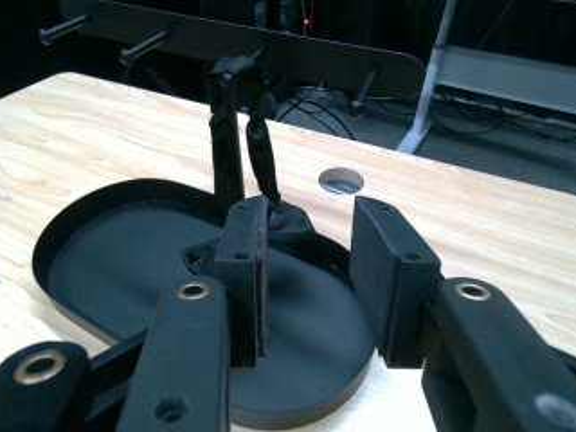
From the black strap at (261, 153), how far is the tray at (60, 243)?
In the real scene, the black strap at (261, 153) and the tray at (60, 243) are separated by 23.3 centimetres, point to point.
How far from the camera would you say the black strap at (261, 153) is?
From where the picture was taken, the black strap at (261, 153) is about 24.0 centimetres away.
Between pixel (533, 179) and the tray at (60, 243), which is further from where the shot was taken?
From the camera's viewpoint, the farther of the tray at (60, 243) and pixel (533, 179) is pixel (533, 179).
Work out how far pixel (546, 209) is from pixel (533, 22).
The actual distance between pixel (546, 209) and pixel (533, 22) is close to 143.2 centimetres.
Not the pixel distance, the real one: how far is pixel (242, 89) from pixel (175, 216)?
Pixel (175, 216) lies at a distance from pixel (242, 89) of about 20.5 centimetres.
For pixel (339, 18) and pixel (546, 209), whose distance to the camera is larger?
Comparing pixel (339, 18) with pixel (546, 209), the object at greater depth is pixel (339, 18).
